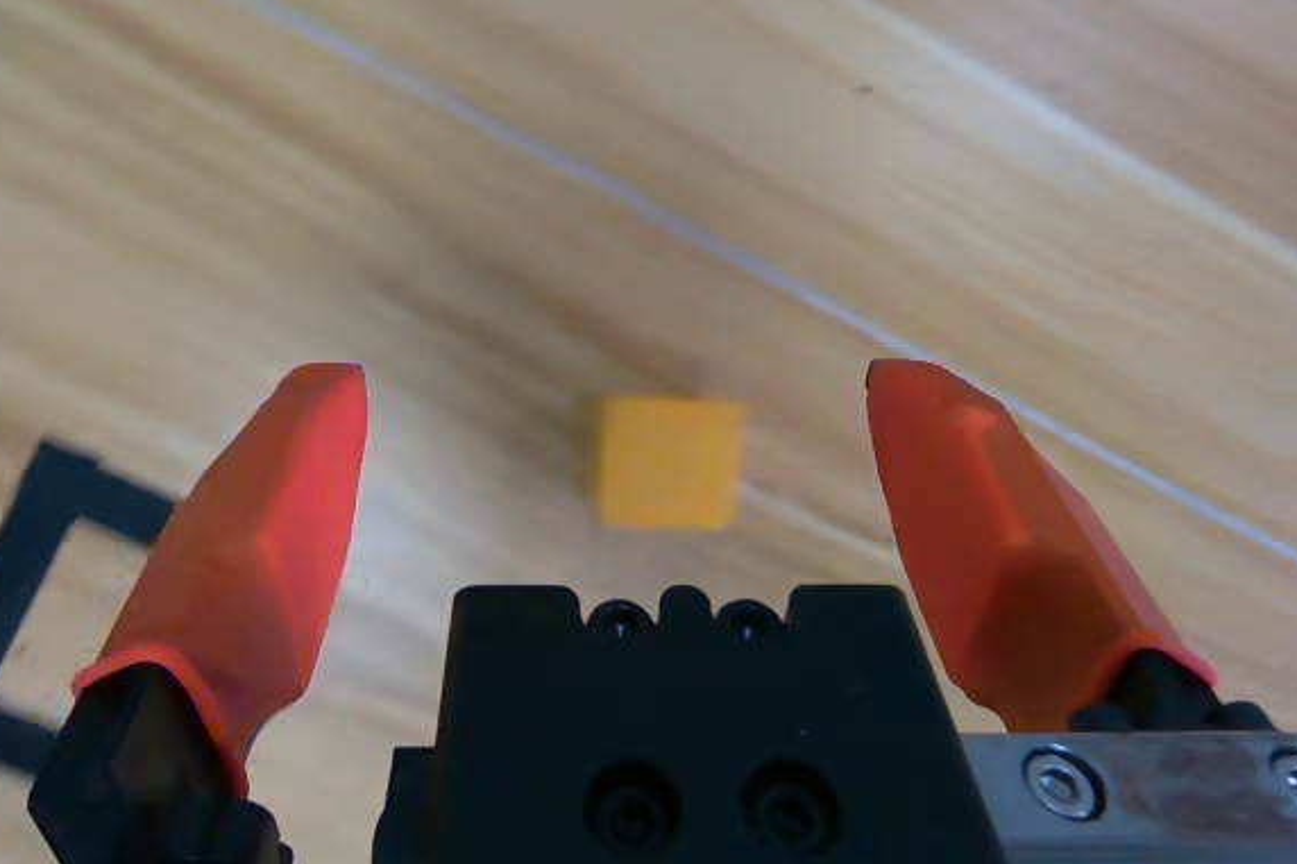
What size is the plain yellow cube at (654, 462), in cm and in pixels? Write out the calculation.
Real size ≈ 4.2 cm
Opposite edges: (597, 461), (740, 465)
Size in pixels = sqrt((740 - 597)^2 + (465 - 461)^2) = 143 px
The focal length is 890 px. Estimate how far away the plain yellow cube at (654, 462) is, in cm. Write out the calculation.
Distance = focal length * real size / size in pixels = 890 * 4.2 / 143 = 26.1 cm
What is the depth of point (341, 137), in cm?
28.7
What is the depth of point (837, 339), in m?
0.306
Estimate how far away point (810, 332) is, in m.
0.305
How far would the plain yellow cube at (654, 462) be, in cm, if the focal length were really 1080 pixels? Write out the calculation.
Distance = focal length * real size / size in pixels = 1080 * 4.2 / 143 = 31.7 cm
